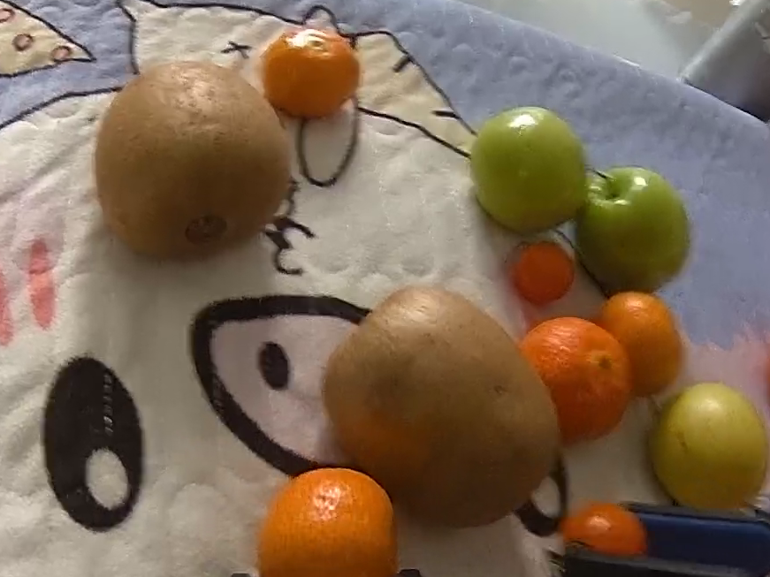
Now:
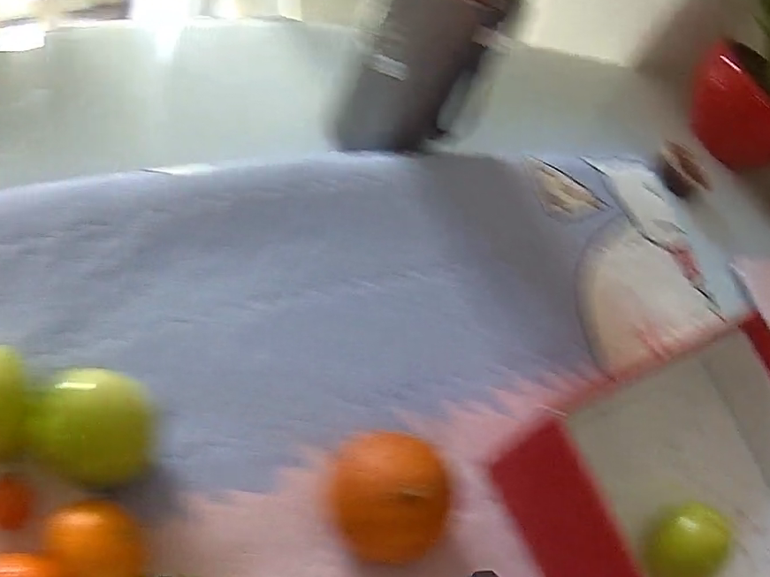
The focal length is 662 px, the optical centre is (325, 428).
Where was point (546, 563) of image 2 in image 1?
out of view
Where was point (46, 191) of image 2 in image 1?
[516, 23]
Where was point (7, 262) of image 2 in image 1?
[494, 64]
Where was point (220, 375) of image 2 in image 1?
hidden
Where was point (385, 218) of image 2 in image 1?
[764, 166]
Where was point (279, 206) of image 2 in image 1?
[698, 122]
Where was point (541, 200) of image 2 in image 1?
out of view
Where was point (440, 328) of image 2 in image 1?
out of view
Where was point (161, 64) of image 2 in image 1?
out of view
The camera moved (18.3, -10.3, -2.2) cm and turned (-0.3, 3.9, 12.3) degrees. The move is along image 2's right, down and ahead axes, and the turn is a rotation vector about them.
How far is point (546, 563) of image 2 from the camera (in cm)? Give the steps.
Same point in image 1: out of view, so can't triangulate
Estimated depth ≈ 30.6 cm
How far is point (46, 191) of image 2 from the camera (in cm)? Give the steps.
Same point in image 1: (516, 23)
Lens distortion: too large to triangulate
Estimated depth ≈ 31.7 cm
